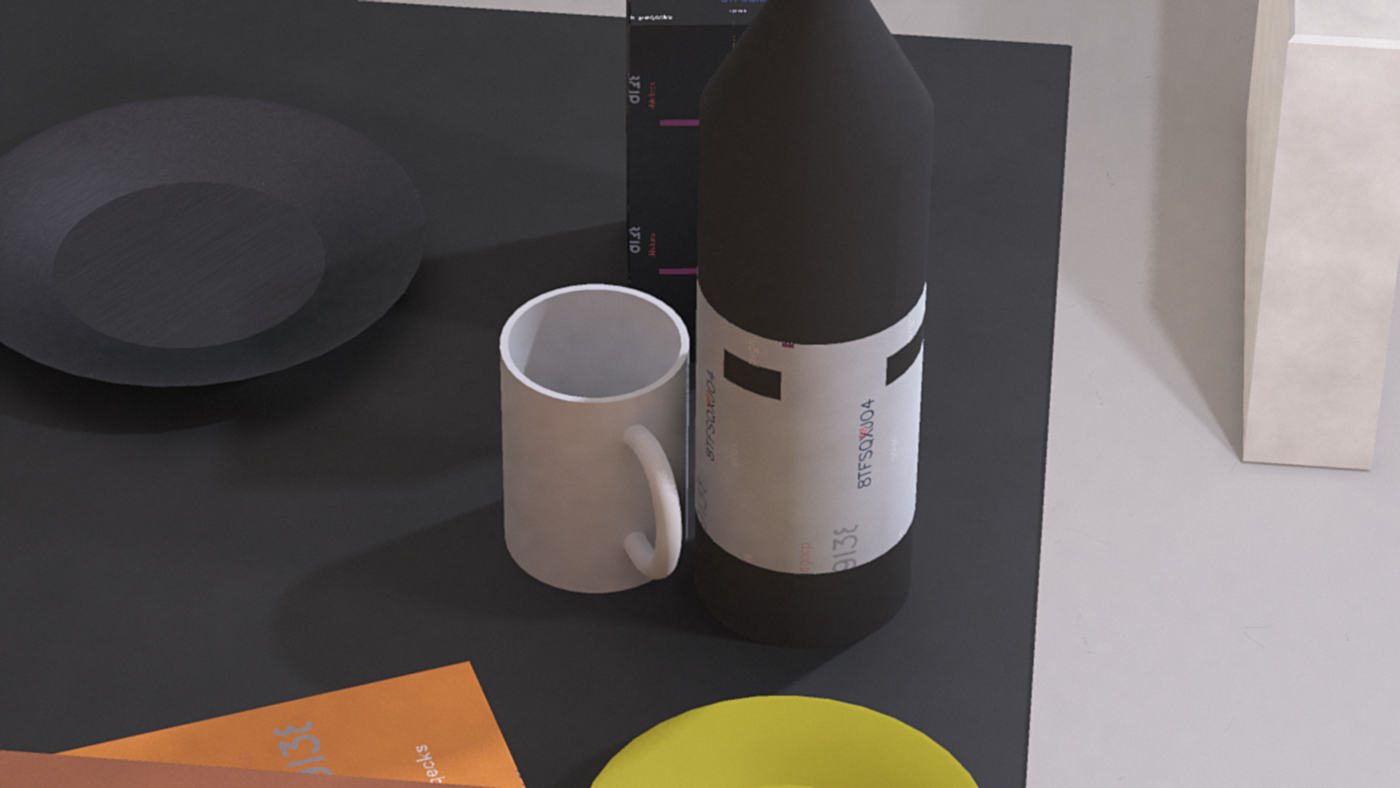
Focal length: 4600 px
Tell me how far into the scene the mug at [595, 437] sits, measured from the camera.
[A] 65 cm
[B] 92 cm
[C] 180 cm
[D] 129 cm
C
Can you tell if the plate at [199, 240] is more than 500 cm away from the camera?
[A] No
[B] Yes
A
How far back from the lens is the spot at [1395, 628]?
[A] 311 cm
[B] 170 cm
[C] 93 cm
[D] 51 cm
A
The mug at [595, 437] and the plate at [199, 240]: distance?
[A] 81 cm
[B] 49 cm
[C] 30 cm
C
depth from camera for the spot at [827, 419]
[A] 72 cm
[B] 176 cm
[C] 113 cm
B
